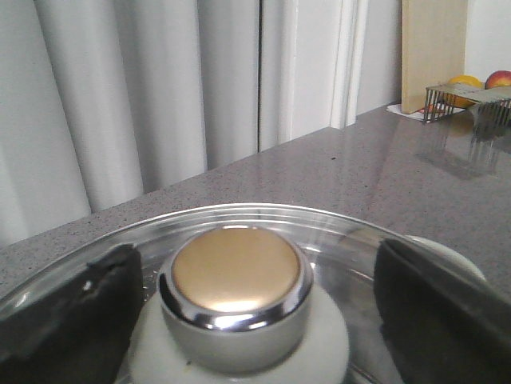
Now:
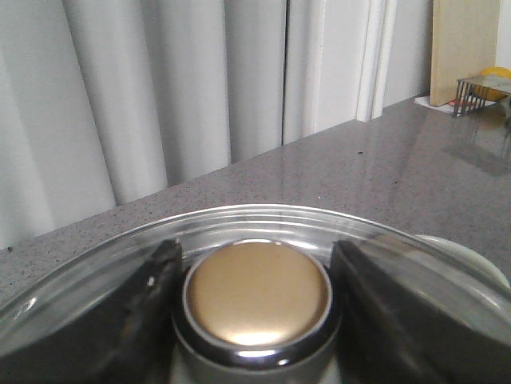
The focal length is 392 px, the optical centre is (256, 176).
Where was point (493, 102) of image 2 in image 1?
[462, 109]
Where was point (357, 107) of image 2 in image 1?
[331, 114]
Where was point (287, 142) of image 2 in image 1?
[262, 149]
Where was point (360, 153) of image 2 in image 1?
[333, 158]
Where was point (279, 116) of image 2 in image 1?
[254, 123]
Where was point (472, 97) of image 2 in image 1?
[440, 104]
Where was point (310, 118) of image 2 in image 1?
[286, 125]
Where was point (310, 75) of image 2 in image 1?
[285, 84]
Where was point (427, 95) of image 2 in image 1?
[399, 103]
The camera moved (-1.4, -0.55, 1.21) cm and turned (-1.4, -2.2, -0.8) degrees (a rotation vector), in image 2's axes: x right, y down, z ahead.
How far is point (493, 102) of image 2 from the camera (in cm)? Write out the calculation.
Match in image 1: (462, 109)
Lens distortion: small
Without the rotation = (462, 109) rotated by (1.4, 2.2, 0.8) degrees = (484, 101)
Parallax in x = 484 - 493 = -9 px, too small to triangulate
Estimated depth ≈ 85.1 cm
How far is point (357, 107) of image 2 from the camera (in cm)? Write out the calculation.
Match in image 1: (331, 114)
Lens distortion: small
Without the rotation = (331, 114) rotated by (1.4, 2.2, 0.8) degrees = (348, 105)
Parallax in x = 348 - 357 = -9 px, too small to triangulate
Estimated depth ≈ 77.5 cm
